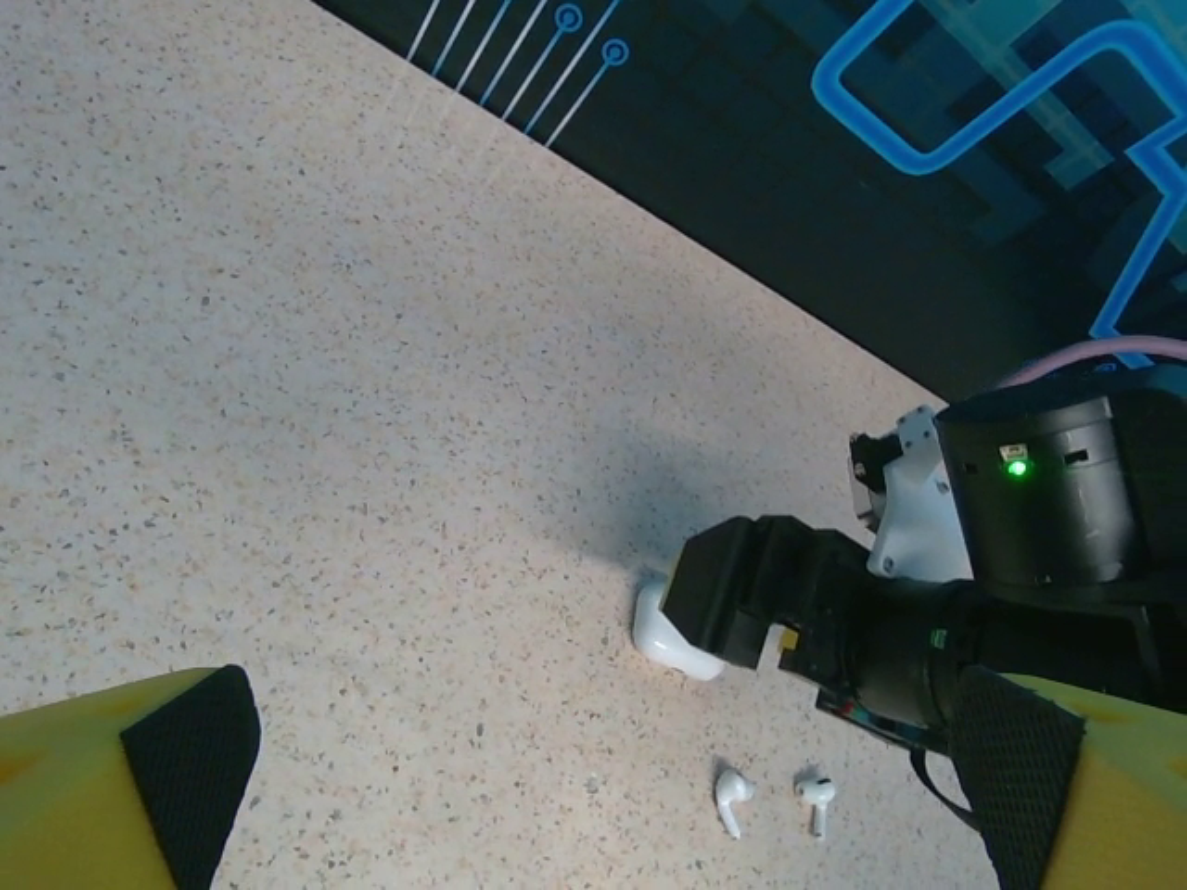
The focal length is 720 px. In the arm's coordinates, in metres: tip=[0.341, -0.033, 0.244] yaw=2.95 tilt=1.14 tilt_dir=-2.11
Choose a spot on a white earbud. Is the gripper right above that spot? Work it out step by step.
White earbud: pixel (735, 788)
Where the gripper would land: (222, 814)
Offset right in the image: about 0.242 m
Offset up in the image: about 0.024 m
Image right, in the arm's axes = (cos(yaw), sin(yaw)) = (cos(2.95), sin(2.95)) = (-0.982, 0.190)
Image up, in the arm's axes = (-sin(yaw), cos(yaw)) = (-0.190, -0.982)
Move = offset right * image right + offset up * image up = 0.242 * (-0.982, 0.190) + 0.024 * (-0.190, -0.982) = (-0.242, 0.022) m
Goal = tip + move = (0.341, -0.033) + (-0.242, 0.022) = (0.099, -0.011) m
Length of the move = sqrt((-0.242)^2 + 0.022^2) = 0.243 m
Lined up (within 0.02 m)? 0.243 >= 0.02, so no
